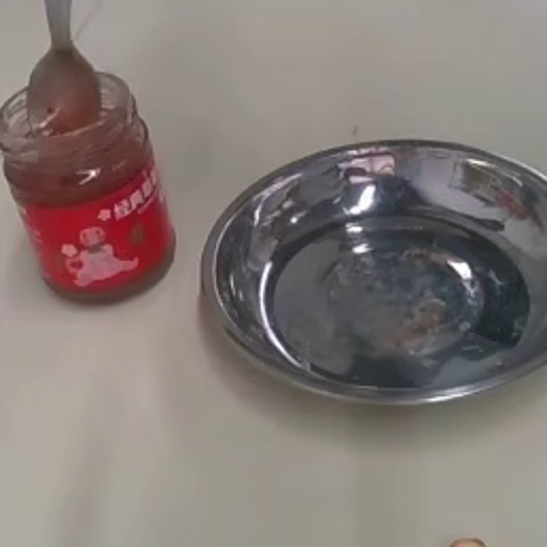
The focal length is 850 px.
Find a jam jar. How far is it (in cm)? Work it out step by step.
Location: (87, 191)
Edge pixels: (20, 208), (158, 172)
Span in the image = sqrt((158 - 20)^2 + (208 - 172)^2) = 143 px
Physical span: about 5.3 cm
Distance = focal length * physical span / span in the image = 850 * 5.3 / 143 = 31.5 cm
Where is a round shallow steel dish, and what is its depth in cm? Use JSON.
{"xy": [380, 272], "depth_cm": 31.8}
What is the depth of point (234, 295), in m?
0.30
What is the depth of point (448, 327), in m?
0.29
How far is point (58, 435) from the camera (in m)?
0.29
